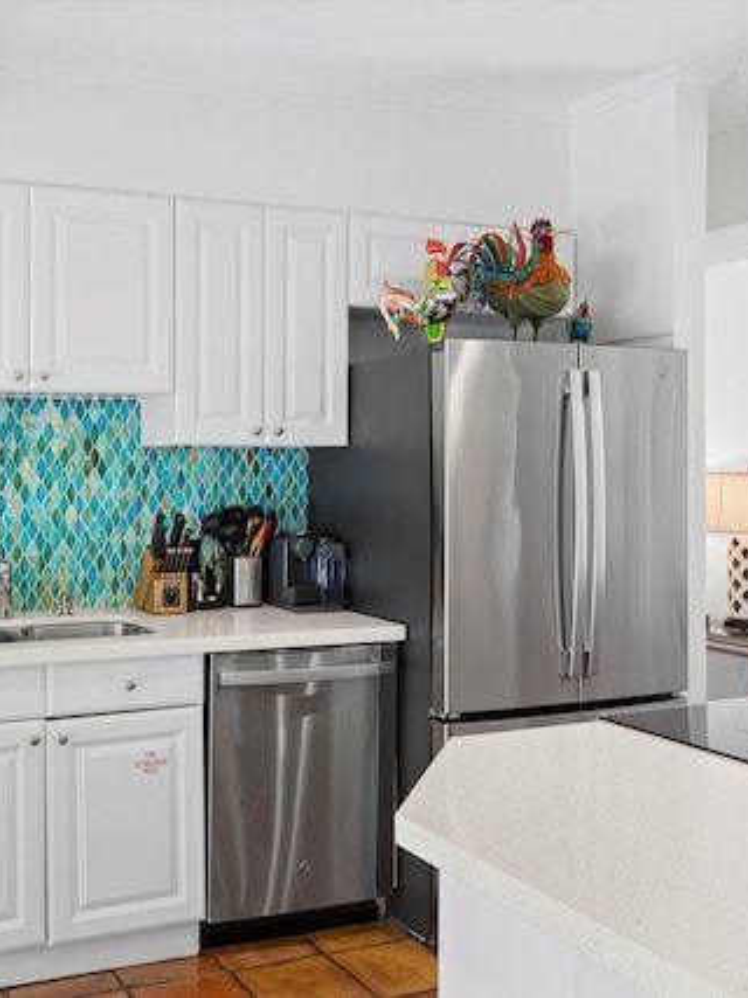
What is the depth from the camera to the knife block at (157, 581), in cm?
374.0
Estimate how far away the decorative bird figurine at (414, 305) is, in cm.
349.9
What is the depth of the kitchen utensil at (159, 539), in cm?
382.0
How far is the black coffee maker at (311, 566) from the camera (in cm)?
374.8
